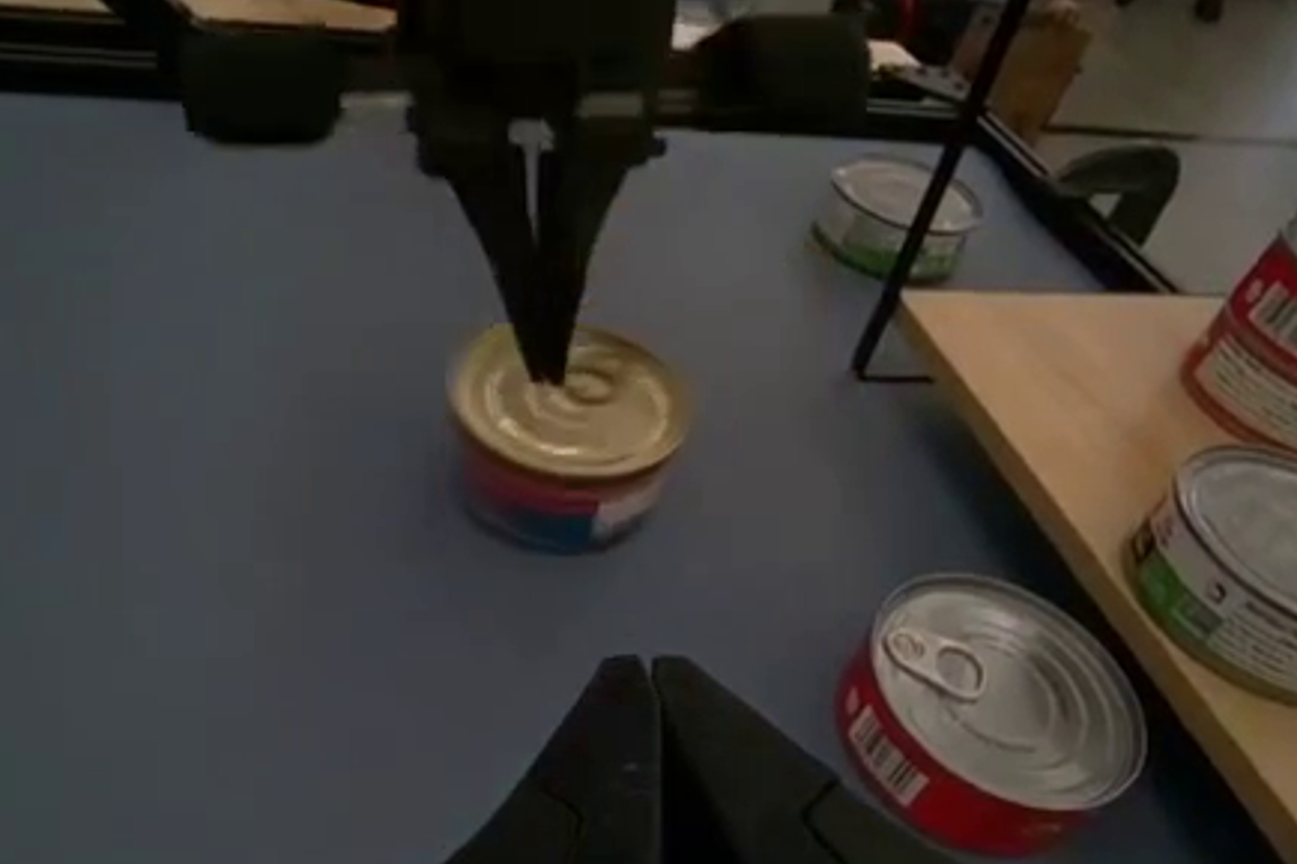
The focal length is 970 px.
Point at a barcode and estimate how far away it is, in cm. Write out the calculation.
Pixel: (895, 769)
Edges: (855, 721), (917, 797)
Size in the image = √((917 - 855)² + (797 - 721)²) = 98 px
Physical size ≈ 2.8 cm
Depth = focal length × physical size / size in the image = 970 × 2.8 / 98 = 27.7 cm
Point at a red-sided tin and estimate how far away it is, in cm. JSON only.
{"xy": [990, 704], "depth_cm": 29.6}
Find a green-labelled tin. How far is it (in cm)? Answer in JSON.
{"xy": [1289, 575], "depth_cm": 28.9}
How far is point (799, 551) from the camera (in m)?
0.371
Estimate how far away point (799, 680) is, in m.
0.329
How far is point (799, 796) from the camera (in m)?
0.071
